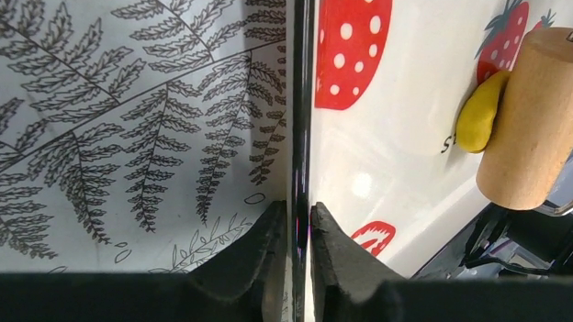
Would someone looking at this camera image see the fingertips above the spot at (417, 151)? No.
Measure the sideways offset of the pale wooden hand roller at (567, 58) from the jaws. My estimate is 4.7 in right.
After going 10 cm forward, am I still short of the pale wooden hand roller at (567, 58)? no
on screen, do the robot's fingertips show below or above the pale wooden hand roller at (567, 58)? In the picture, the robot's fingertips are below the pale wooden hand roller at (567, 58).
